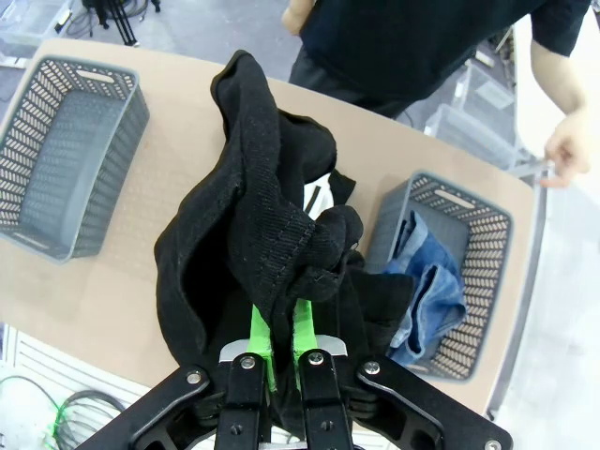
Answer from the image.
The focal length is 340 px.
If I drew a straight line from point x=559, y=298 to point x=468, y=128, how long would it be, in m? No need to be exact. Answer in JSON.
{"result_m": 1.0}
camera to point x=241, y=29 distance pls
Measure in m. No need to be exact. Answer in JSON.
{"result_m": 1.5}
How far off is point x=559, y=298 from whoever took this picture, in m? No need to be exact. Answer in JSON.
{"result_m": 1.4}
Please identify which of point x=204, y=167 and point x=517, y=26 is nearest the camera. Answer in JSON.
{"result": "point x=204, y=167"}
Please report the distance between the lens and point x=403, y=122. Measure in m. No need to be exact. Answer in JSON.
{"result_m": 1.6}
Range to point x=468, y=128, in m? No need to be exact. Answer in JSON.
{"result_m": 1.5}
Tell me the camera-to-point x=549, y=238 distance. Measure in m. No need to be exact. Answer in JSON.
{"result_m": 1.6}
